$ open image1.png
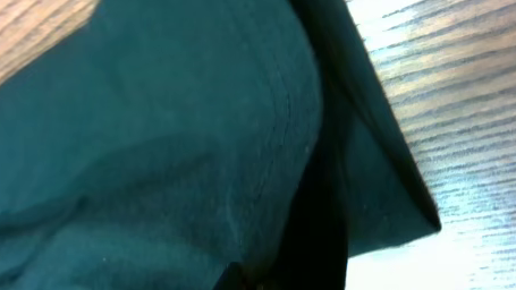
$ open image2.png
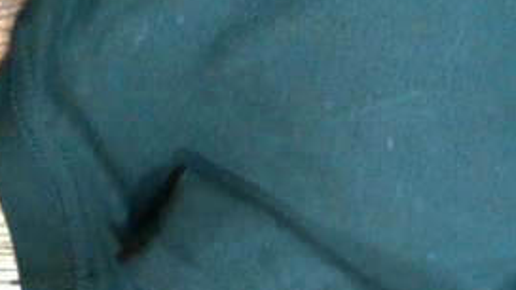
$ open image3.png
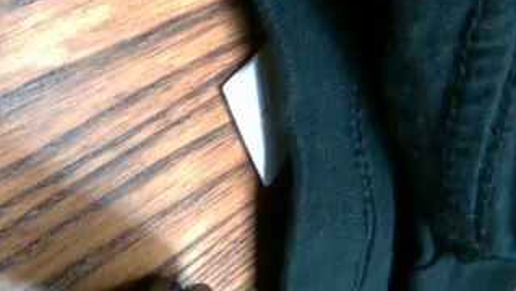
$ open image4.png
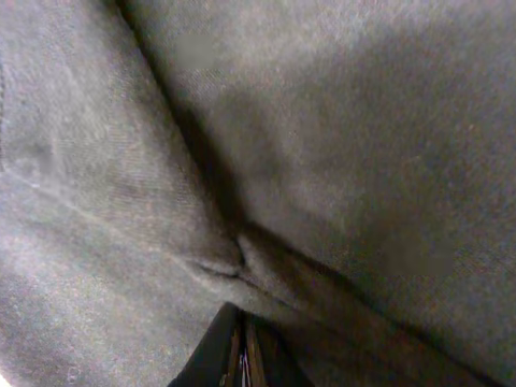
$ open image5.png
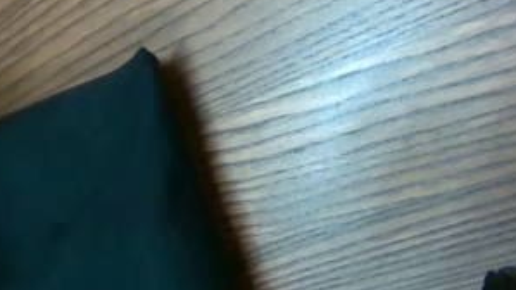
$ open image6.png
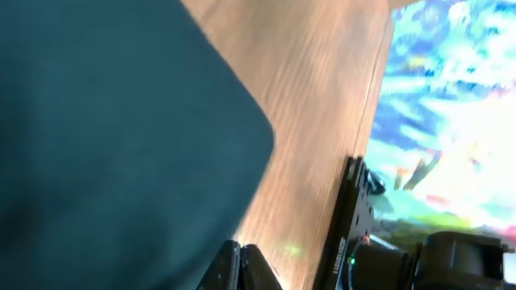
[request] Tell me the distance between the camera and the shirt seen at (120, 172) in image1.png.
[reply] Maybe 19.5 centimeters.
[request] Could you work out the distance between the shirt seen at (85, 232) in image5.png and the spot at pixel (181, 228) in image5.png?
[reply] The distance is about 5.5 centimeters.
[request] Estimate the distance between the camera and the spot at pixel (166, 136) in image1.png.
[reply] 17.7 centimeters or so.
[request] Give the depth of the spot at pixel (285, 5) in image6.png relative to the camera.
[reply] The camera is 32.9 centimeters from the spot at pixel (285, 5) in image6.png.
